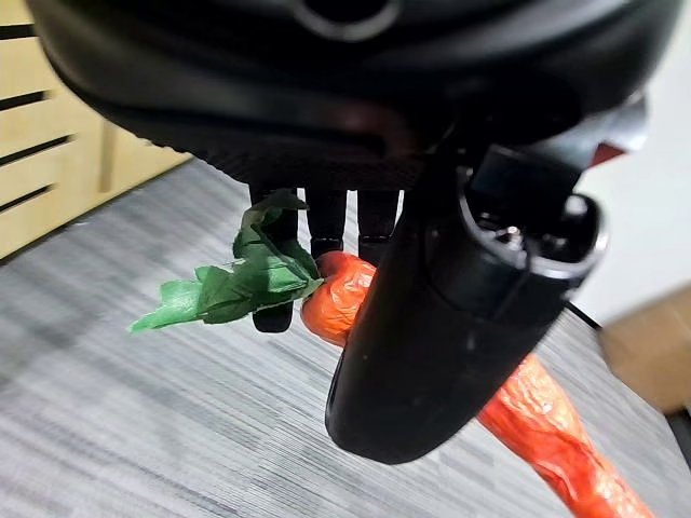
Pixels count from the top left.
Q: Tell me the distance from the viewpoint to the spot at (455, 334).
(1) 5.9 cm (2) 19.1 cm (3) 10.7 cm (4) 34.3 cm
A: 1
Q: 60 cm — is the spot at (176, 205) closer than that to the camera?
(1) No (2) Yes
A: 1
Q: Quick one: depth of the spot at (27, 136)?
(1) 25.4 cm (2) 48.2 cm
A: 2
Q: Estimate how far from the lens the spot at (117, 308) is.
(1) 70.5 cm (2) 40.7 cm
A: 1
